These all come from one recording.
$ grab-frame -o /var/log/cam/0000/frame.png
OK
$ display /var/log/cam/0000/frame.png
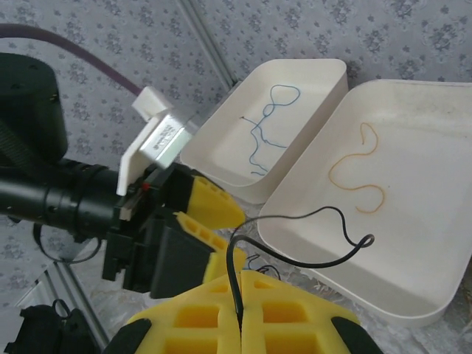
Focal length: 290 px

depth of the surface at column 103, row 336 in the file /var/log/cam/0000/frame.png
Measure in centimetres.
53.1 centimetres.
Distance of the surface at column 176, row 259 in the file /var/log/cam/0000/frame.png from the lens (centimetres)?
18.9 centimetres.
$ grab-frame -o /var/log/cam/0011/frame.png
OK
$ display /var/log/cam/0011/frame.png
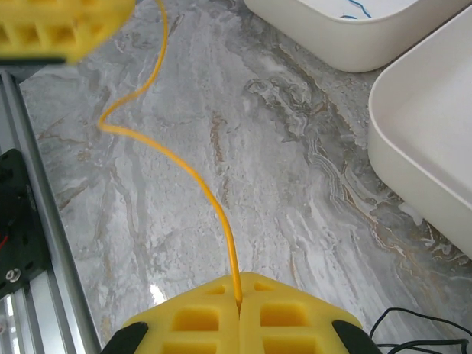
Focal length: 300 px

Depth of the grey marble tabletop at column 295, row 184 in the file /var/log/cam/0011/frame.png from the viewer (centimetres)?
28.6 centimetres.
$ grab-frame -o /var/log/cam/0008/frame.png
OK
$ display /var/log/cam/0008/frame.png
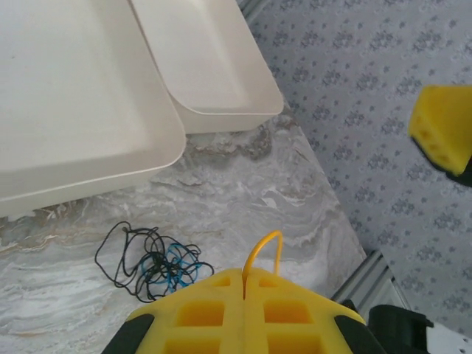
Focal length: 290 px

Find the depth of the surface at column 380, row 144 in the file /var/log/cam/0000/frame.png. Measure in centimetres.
51.3 centimetres.
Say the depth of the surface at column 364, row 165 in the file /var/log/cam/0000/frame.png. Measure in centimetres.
50.2 centimetres.
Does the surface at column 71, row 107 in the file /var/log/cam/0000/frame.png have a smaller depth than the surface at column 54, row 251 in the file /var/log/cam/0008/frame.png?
No.
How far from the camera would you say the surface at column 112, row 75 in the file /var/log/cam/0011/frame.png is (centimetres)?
43.7 centimetres.
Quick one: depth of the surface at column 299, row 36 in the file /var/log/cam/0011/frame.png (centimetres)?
33.7 centimetres.
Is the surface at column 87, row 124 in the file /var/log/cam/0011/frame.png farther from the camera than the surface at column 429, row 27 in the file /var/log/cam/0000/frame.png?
No.
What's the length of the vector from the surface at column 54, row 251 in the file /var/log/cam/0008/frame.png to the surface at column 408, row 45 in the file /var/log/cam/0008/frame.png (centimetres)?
69.9 centimetres.
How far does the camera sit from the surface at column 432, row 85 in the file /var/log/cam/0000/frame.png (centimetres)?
45.5 centimetres.
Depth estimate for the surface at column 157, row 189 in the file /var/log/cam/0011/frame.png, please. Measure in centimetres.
32.6 centimetres.
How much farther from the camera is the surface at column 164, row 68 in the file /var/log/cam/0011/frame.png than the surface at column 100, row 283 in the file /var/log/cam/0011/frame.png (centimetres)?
11.8 centimetres.
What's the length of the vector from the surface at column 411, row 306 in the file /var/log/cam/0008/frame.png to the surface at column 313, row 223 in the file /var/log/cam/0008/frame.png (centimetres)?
35.2 centimetres.
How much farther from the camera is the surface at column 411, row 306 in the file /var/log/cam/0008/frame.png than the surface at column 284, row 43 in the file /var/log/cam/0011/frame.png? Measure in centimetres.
30.8 centimetres.
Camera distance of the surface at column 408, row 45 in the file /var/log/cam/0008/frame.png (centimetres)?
58.6 centimetres.
